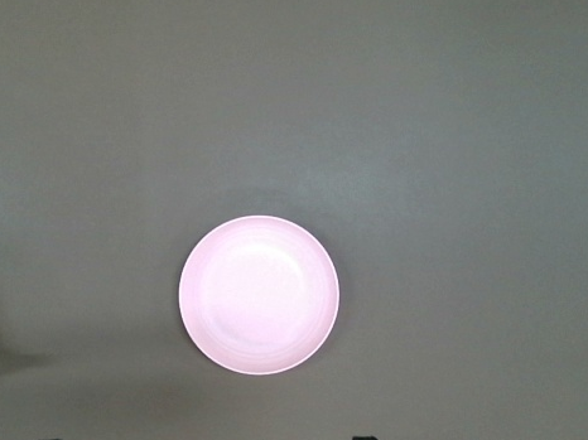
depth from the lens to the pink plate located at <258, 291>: 0.616 metres
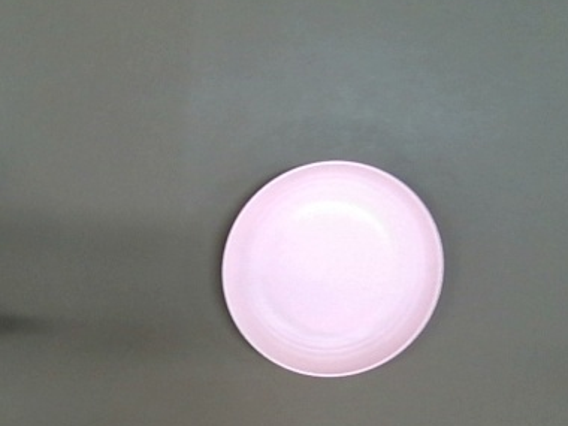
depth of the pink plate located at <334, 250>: 0.530 metres
